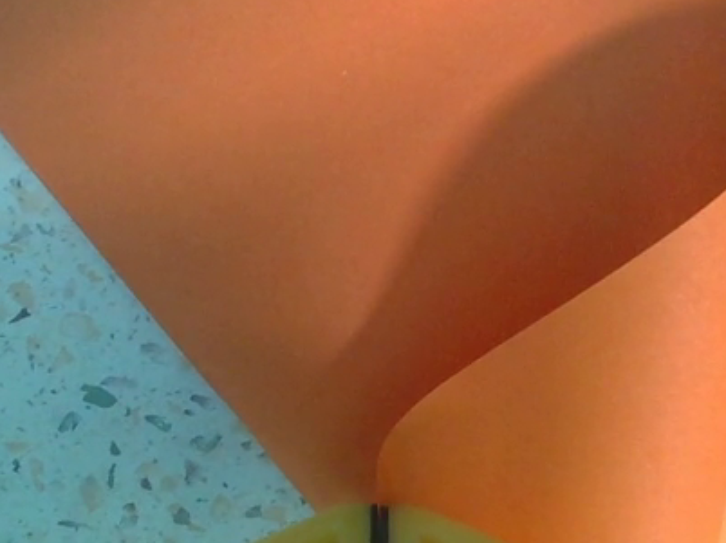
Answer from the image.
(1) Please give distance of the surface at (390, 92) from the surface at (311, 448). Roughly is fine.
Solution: roughly 5 cm
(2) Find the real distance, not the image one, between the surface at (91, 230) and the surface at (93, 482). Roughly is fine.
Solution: roughly 4 cm
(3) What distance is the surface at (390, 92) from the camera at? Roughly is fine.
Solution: roughly 10 cm
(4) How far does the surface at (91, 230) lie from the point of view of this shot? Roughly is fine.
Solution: roughly 10 cm
